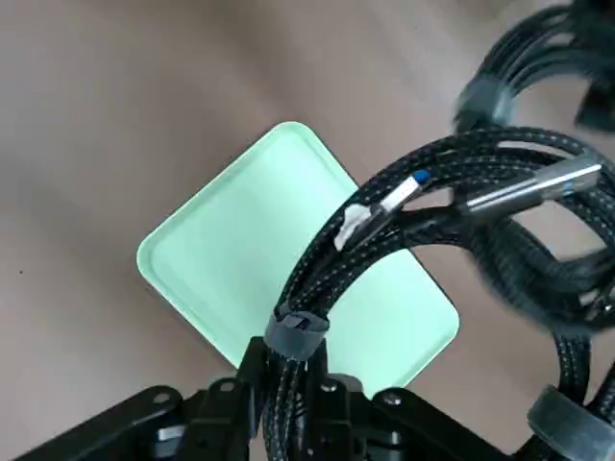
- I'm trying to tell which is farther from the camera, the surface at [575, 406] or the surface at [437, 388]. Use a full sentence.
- Comparing the surface at [575, 406] with the surface at [437, 388], the object at greater depth is the surface at [437, 388].
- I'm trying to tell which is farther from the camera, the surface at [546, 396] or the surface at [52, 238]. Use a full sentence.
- Comparing the surface at [546, 396] with the surface at [52, 238], the object at greater depth is the surface at [52, 238].
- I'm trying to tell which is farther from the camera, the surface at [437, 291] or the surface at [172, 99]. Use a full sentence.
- Comparing the surface at [437, 291] with the surface at [172, 99], the object at greater depth is the surface at [437, 291].
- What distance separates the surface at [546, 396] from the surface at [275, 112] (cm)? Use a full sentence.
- The segment joining the surface at [546, 396] and the surface at [275, 112] has a length of 40.1 centimetres.
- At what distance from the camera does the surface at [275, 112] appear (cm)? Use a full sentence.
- The distance from the camera to the surface at [275, 112] is 45.8 centimetres.
